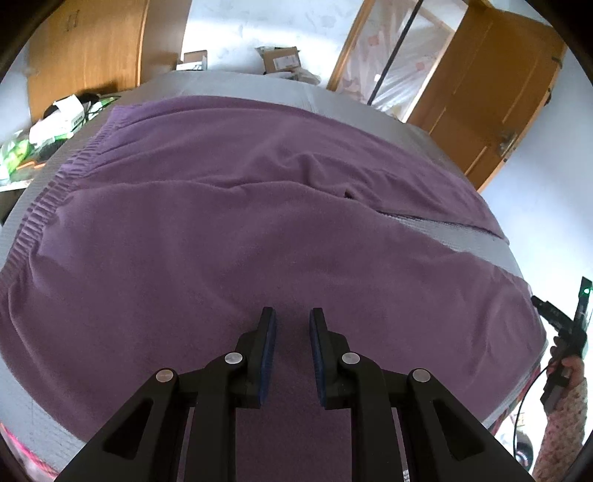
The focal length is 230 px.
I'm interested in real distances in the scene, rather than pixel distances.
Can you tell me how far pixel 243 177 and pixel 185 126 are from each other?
0.345 ft

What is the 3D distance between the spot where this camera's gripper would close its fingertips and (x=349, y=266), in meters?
0.048

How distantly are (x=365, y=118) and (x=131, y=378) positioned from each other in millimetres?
537

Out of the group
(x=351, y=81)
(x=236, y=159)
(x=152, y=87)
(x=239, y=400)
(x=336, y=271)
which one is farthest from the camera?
(x=351, y=81)

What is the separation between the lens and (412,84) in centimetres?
130.5

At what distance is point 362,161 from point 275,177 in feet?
0.476

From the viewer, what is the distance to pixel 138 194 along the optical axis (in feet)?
0.417

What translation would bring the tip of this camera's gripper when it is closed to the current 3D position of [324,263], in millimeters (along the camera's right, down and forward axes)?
(19, -30, 13)

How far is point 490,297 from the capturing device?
0.620 ft

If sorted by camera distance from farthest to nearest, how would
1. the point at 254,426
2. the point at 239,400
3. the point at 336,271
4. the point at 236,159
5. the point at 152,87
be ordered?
the point at 152,87, the point at 236,159, the point at 336,271, the point at 254,426, the point at 239,400

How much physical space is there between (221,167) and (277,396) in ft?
0.552

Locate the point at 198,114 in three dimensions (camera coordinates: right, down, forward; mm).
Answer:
(-110, -159, 206)

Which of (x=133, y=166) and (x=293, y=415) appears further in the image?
(x=133, y=166)

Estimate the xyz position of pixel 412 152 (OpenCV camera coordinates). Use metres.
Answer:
(0.230, -0.202, 0.375)

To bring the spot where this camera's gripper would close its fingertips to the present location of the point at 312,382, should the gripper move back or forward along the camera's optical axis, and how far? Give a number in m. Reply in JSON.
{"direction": "back", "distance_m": 0.027}

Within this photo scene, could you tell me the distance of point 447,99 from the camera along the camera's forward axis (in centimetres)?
105.6

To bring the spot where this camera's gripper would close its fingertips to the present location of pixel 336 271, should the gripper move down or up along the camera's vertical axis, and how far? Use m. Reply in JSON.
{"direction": "up", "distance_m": 0.024}

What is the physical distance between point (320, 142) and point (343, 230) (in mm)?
152

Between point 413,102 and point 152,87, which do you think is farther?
point 413,102

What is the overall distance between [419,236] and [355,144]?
0.174 metres

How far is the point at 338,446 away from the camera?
0.086 meters

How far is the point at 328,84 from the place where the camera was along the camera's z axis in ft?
3.734

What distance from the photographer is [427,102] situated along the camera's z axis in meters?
1.269

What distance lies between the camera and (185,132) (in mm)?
184

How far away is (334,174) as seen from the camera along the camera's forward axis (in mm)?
196

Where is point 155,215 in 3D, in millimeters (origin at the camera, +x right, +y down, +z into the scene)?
(-90, -25, 125)

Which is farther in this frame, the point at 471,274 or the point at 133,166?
the point at 471,274
